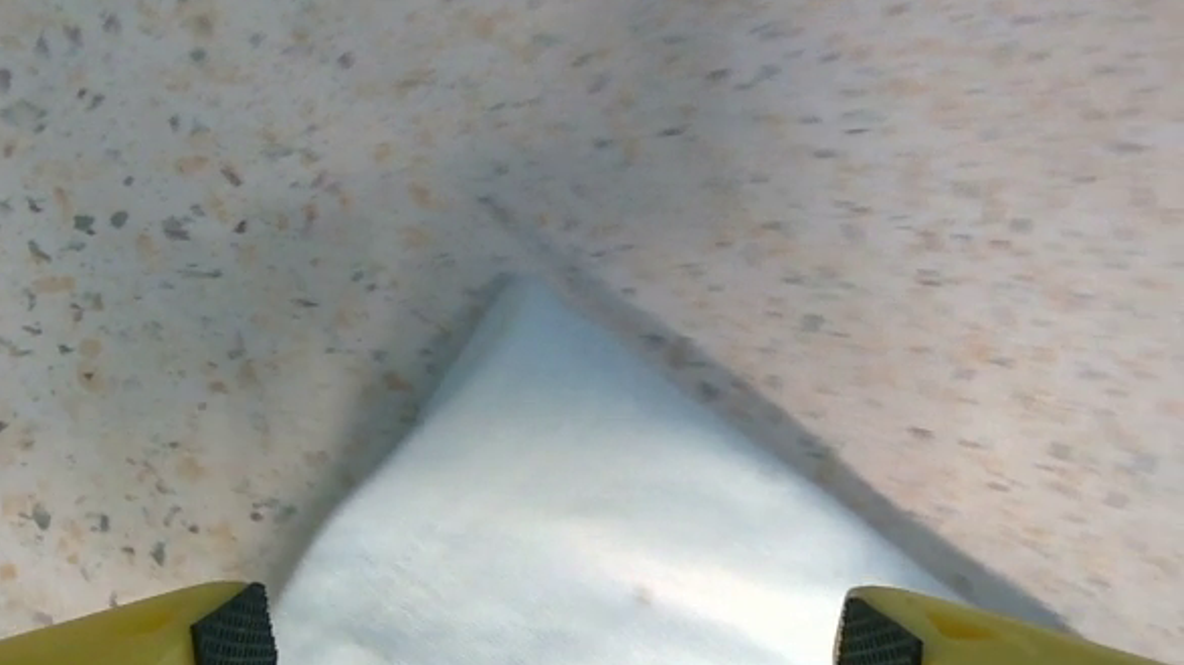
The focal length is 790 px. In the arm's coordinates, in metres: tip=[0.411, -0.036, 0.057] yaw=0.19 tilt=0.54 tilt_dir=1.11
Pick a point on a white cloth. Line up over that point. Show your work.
White cloth: at (566, 615)
Going straight down, the gripper lands at: (461, 525)
Offset right in the picture ≈ 0.019 m
Offset up in the picture ≈ -0.018 m
Picture right, in the arm's axes = (cos(yaw), sin(yaw)) = (cos(0.19), sin(0.19)) = (0.982, 0.189)
Picture up, in the arm's axes = (-sin(yaw), cos(yaw)) = (-0.189, 0.982)
Move = offset right * picture right + offset up * picture up = 0.019 * (0.982, 0.189) + (-0.018) * (-0.189, 0.982) = (0.022, -0.014) m
New position = tip + move = (0.411, -0.036) + (0.022, -0.014) = (0.433, -0.050) m
Distance to move = sqrt(0.022^2 + (-0.014)^2) = 0.026 m
Lined up already (within 0.02 m)? 0.026 >= 0.02, so no
